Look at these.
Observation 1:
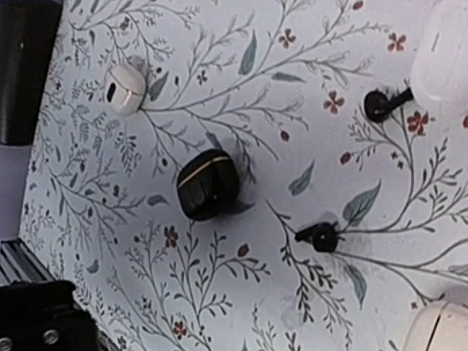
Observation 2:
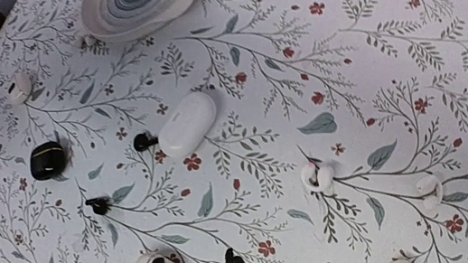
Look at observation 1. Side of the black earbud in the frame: right.
